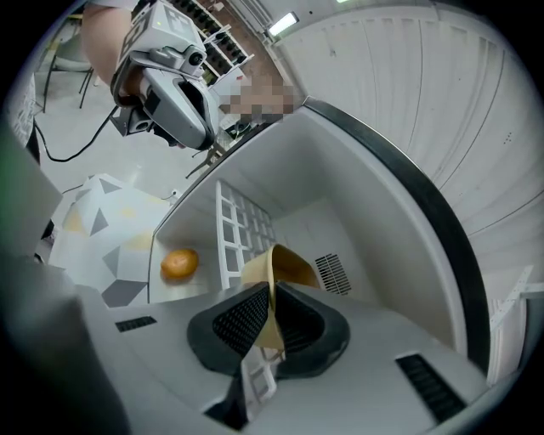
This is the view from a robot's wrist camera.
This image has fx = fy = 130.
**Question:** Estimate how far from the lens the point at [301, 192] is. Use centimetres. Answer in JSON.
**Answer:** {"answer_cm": 26.7}

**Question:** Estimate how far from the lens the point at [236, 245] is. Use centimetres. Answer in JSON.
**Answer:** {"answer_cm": 15.9}

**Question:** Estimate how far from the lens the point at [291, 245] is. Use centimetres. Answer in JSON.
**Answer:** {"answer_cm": 29.6}

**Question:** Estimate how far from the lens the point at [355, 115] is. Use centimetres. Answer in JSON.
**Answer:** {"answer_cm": 192.5}

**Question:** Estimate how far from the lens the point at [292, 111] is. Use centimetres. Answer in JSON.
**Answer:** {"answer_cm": 14.1}

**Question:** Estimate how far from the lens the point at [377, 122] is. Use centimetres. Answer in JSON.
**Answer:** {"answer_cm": 151.9}

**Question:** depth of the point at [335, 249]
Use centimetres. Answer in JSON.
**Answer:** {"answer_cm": 24.7}

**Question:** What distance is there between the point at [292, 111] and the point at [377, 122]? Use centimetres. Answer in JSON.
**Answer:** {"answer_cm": 267.8}

